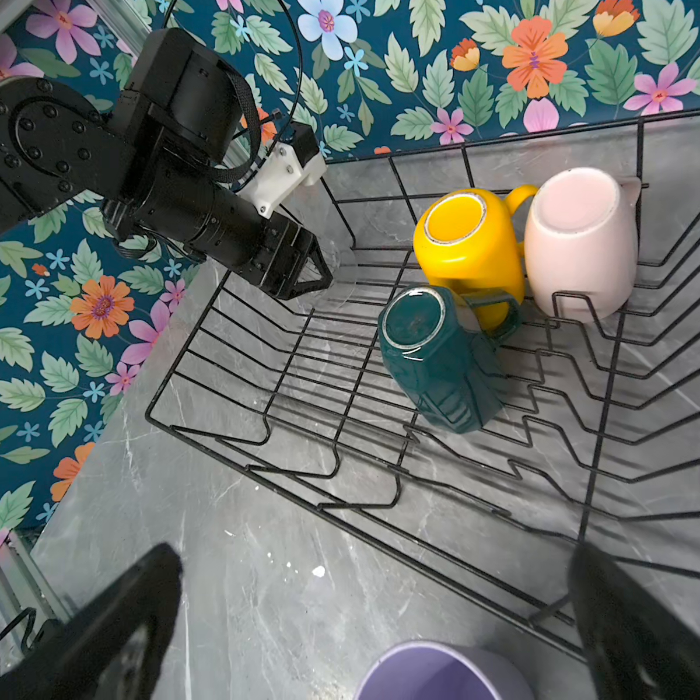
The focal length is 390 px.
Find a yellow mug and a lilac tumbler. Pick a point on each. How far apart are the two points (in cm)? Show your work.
Yellow mug: pixel (466, 246), depth ≈ 30.0 cm
Lilac tumbler: pixel (423, 669), depth ≈ 22.2 cm
Gap across the image ≈ 24.5 cm
Depth gap = 30.0 − 22.2 = 7.8 cm
Straight-line distance = √(gap across the image² + depth gap²) = √(24.5² + 7.8²) = 25.7 cm
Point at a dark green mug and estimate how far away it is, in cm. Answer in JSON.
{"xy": [438, 353], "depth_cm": 26.2}
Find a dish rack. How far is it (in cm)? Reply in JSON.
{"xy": [644, 395], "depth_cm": 31.1}
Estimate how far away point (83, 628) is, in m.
0.065
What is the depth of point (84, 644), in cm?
6.3
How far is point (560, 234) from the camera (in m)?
0.261
